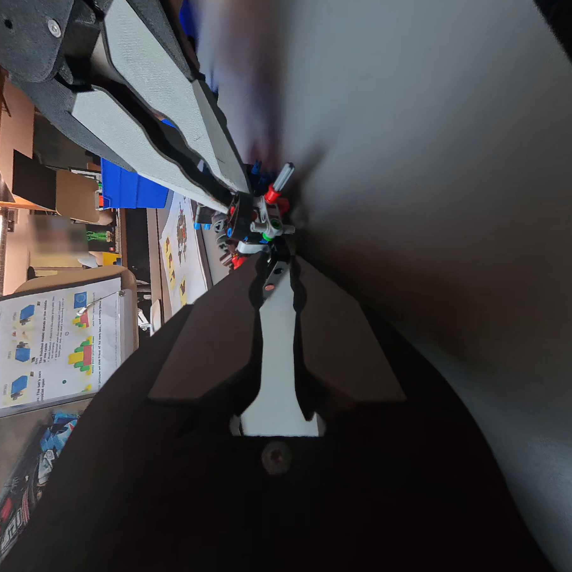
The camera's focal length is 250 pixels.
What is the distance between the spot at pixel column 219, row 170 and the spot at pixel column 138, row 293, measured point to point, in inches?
106.8
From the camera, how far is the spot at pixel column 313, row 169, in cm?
13.9
